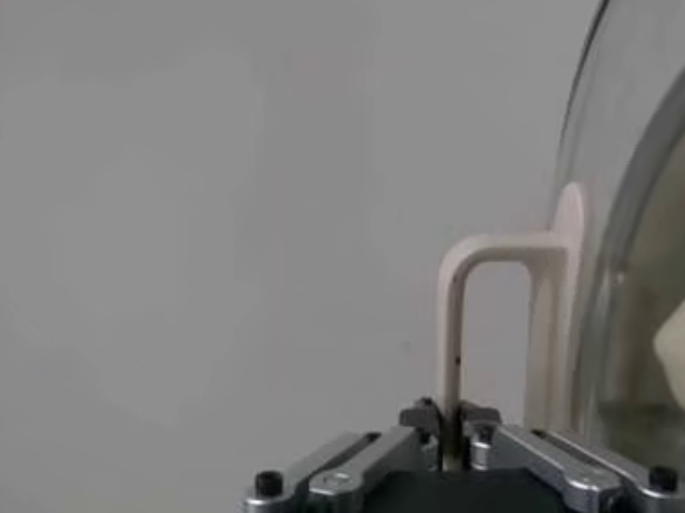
**What's the front-to-back distance from point (577, 2) to point (237, 351), relative to the camera? Round it. Don't use digits.**
nine centimetres

**Depth estimate for point (178, 194), please. Round it. Don't use digits.**
fifty-four centimetres

**camera to point (107, 253) distance pls
Round it. Don't use digits.**
fifty-six centimetres

**distance camera point (282, 53)
Round it. Don't use digits.**
fifty-one centimetres

